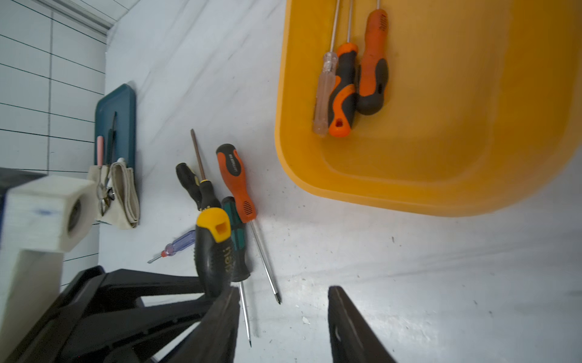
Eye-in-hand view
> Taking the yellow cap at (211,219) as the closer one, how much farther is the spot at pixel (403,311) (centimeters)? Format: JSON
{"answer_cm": 4.3}
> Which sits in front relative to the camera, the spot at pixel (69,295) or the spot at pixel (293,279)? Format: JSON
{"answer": "spot at pixel (69,295)"}
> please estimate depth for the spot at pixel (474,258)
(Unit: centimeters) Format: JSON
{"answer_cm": 15.3}
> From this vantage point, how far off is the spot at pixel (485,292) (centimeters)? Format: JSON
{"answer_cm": 14.9}
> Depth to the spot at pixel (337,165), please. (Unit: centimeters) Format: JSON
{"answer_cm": 20.7}
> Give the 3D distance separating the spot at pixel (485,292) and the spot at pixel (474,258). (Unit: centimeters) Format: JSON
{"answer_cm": 2.2}
